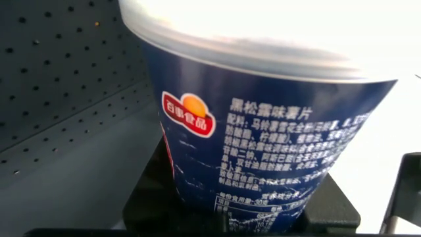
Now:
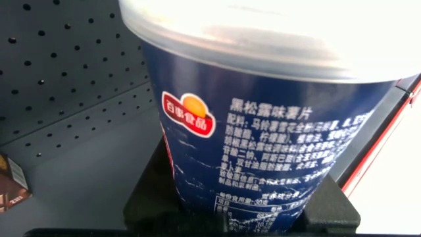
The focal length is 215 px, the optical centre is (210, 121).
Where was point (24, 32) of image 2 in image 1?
out of view
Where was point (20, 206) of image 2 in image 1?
out of view
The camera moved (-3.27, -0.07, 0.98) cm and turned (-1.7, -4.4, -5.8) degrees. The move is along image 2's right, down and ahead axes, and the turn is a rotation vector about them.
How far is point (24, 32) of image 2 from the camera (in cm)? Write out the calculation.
Same point in image 1: out of view, so can't triangulate
Depth by eye ≈ 20.3 cm
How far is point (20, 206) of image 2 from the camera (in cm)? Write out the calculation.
Same point in image 1: out of view, so can't triangulate
Depth by eye ≈ 25.5 cm
